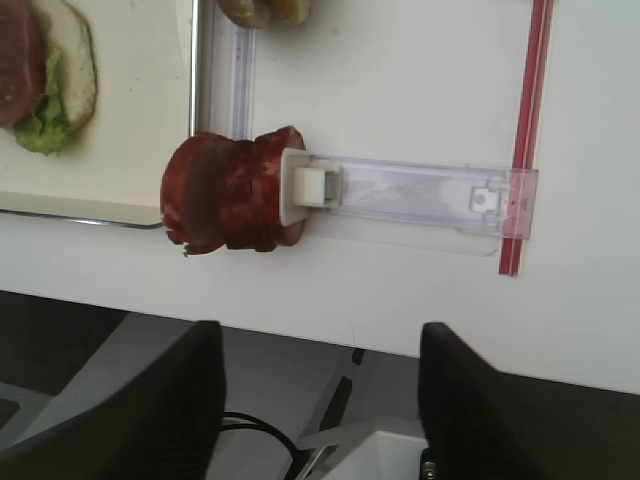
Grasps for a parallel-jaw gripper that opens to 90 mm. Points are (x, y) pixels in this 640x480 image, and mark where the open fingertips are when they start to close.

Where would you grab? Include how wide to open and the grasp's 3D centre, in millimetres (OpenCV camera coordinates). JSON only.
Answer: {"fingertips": [[253, 115], [265, 268]], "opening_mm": 83, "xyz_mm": [-34, -17, 263]}

